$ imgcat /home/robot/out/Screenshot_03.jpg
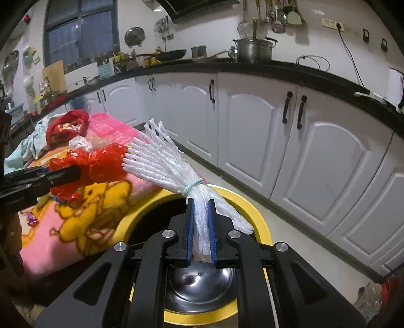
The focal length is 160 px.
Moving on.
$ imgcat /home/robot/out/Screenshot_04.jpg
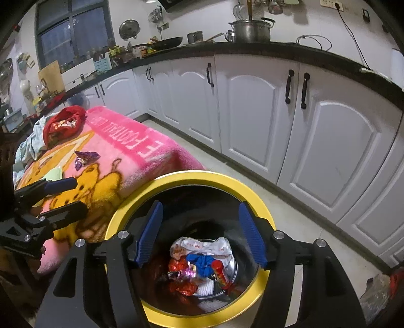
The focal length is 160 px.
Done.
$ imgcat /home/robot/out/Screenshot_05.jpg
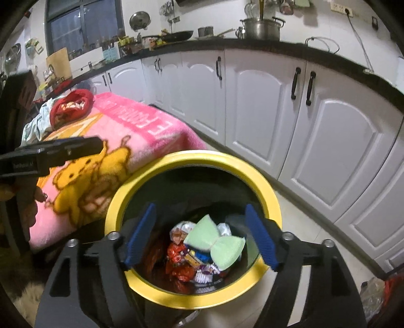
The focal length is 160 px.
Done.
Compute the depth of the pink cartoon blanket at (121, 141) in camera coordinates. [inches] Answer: Around 11.0 inches.
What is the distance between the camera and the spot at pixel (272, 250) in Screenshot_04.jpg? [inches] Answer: Around 2.6 inches.
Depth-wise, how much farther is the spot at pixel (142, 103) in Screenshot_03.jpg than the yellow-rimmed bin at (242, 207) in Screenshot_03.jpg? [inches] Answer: Around 49.8 inches.
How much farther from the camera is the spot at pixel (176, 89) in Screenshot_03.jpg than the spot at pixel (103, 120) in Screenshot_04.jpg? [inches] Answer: 18.4 inches.
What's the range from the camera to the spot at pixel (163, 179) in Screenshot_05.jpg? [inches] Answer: Around 12.3 inches.
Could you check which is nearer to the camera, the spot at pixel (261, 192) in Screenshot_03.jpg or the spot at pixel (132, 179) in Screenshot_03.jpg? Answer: The spot at pixel (132, 179) in Screenshot_03.jpg.
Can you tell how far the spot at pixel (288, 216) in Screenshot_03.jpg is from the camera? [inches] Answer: Around 28.7 inches.
